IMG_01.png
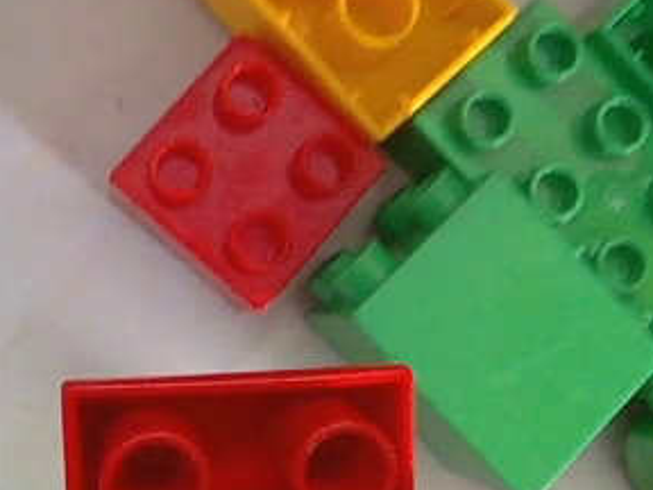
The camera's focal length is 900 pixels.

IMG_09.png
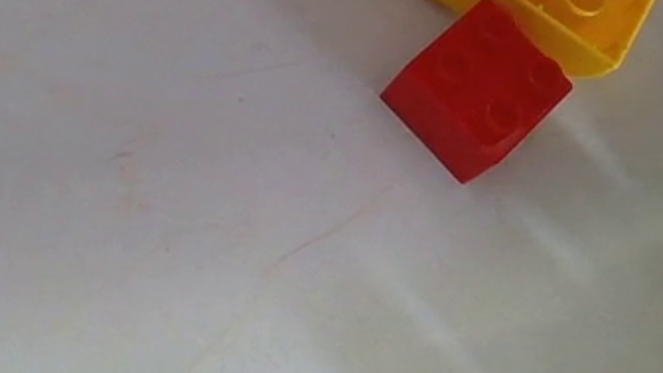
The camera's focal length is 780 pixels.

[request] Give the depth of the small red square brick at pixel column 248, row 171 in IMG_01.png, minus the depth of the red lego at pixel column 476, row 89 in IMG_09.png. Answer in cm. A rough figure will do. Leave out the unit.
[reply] -5
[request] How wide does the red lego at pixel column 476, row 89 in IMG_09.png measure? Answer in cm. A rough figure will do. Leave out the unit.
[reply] 4
